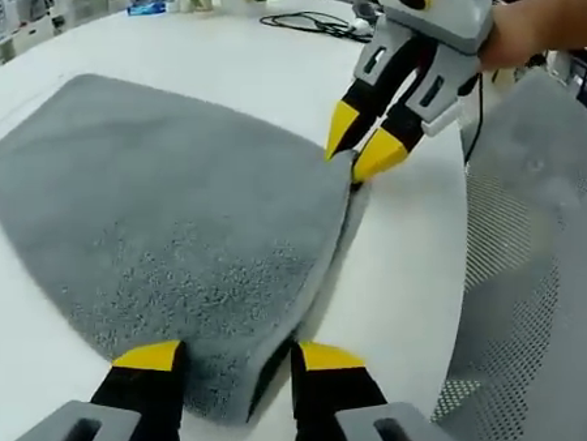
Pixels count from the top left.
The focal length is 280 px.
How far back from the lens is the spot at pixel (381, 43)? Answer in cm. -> The depth is 17.8cm.
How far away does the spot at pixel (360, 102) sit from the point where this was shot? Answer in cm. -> About 19.4cm from the camera.
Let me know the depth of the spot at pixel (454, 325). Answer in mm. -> The spot at pixel (454, 325) sits about 153mm away.
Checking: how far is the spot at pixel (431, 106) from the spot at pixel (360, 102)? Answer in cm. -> I'd say 5.6cm.
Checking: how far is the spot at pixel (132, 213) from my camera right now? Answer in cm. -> About 15.5cm.
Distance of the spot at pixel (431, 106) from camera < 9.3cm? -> no
